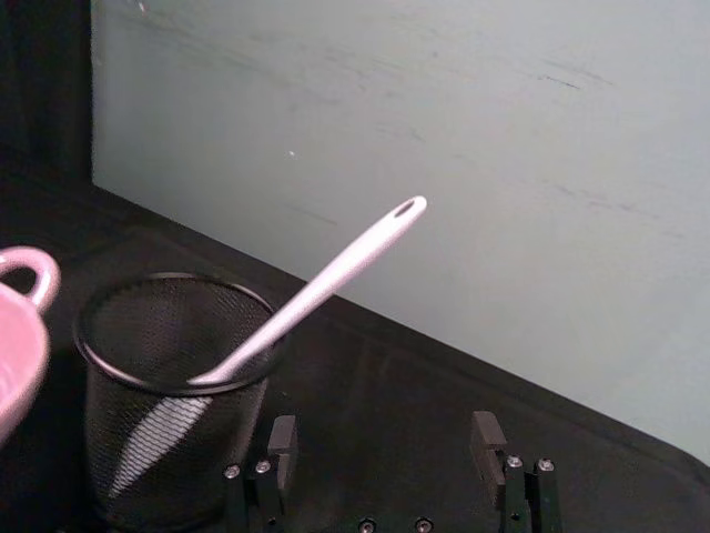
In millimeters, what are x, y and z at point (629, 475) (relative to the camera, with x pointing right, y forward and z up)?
(225, 354, -171)

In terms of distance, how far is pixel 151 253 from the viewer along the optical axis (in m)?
0.416

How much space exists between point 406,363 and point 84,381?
0.248m

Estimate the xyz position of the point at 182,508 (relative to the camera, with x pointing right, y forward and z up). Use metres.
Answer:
(-0.086, 0.216, -0.120)

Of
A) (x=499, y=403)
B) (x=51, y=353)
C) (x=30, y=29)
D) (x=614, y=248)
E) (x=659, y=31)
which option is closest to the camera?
(x=51, y=353)

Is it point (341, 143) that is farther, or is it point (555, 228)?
point (341, 143)

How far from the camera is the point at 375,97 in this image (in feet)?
2.192

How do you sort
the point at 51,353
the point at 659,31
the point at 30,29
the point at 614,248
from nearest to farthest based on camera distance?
the point at 51,353
the point at 659,31
the point at 614,248
the point at 30,29

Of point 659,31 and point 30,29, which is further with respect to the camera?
point 30,29

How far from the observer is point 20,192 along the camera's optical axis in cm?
44.6

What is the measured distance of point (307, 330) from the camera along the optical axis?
15.31 inches

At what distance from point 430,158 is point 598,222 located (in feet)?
0.860

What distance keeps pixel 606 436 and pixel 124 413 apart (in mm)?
390

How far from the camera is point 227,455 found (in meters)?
0.211

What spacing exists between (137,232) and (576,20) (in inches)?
23.31

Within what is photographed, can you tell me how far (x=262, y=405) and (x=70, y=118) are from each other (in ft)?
2.519

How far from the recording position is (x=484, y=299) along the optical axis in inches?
28.62

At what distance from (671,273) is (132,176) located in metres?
0.952

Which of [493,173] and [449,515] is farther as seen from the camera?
[493,173]

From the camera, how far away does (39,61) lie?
2.440 ft

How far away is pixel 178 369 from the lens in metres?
0.251

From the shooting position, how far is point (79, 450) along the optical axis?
25.5 centimetres

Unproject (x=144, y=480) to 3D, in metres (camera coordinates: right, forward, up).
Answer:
(-0.097, 0.201, -0.099)
